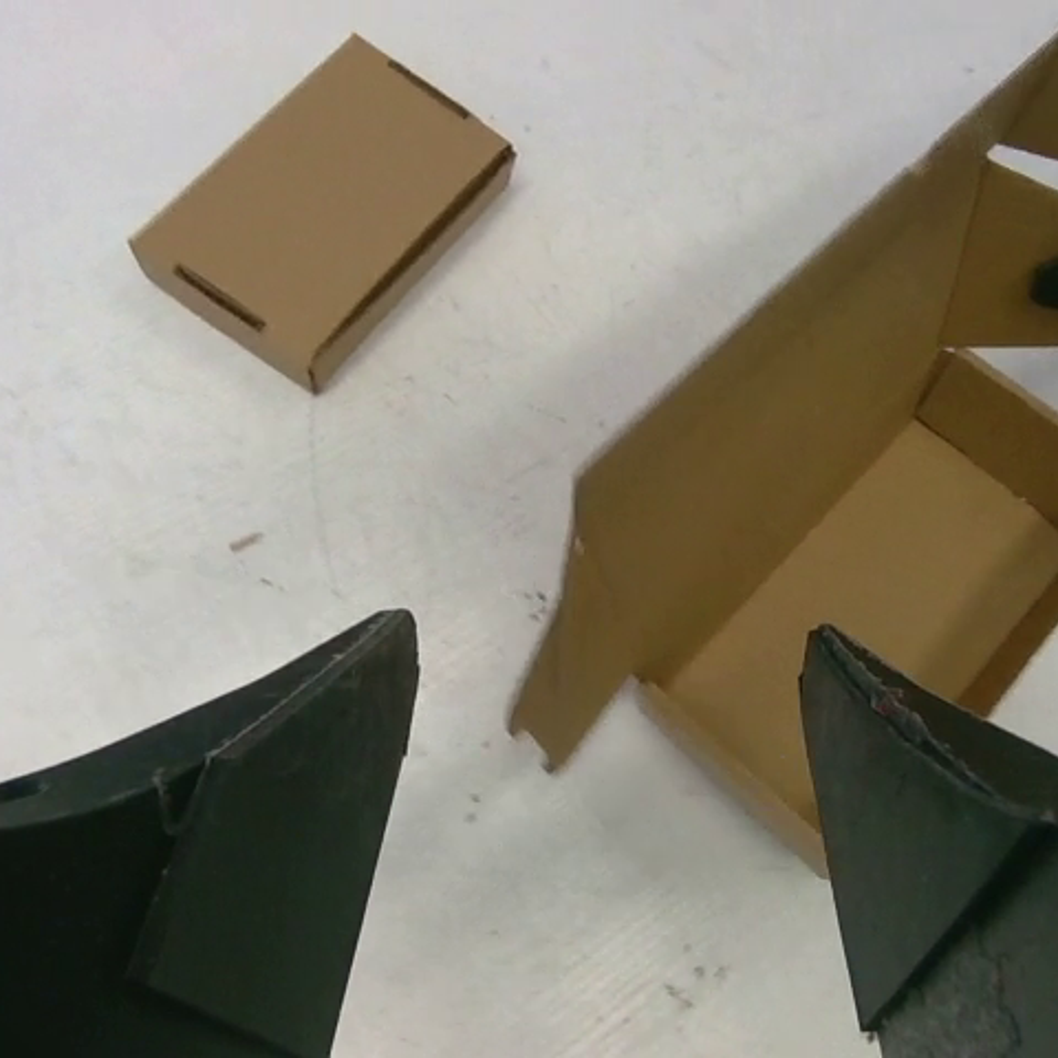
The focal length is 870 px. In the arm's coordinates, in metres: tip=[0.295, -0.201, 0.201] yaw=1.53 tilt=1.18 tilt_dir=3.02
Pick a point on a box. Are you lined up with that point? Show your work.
Box: at (322, 214)
Going straight down, the gripper lands at: (525, 722)
Error right in the image ≈ -0.090 m
Error up in the image ≈ 0.185 m
Image right, in the arm's axes = (cos(yaw), sin(yaw)) = (cos(1.53), sin(1.53)) = (0.041, 0.999)
Image up, in the arm's axes = (-sin(yaw), cos(yaw)) = (-0.999, 0.041)
Move = error right × image right + error up × image up = -0.090 × (0.041, 0.999) + 0.185 × (-0.999, 0.041) = (-0.189, -0.082) m
Target = tip + move = (0.295, -0.201) + (-0.189, -0.082) = (0.106, -0.283) m
Distance to move = √((-0.189)² + (-0.082)²) = 0.206 m
Lined up (within 0.02 m)? 0.206 ≥ 0.02, so no
